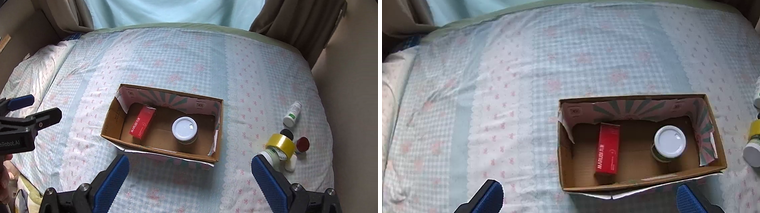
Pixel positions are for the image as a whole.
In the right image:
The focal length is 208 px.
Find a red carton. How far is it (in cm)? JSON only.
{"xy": [607, 153], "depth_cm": 41.1}
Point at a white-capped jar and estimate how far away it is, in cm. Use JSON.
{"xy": [756, 151], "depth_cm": 38.9}
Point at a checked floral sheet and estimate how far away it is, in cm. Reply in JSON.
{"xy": [557, 59], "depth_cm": 56.3}
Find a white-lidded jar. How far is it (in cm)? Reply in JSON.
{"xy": [669, 142], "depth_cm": 40.7}
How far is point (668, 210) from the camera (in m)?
0.398
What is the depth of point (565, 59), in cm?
56.2
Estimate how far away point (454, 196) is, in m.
0.410
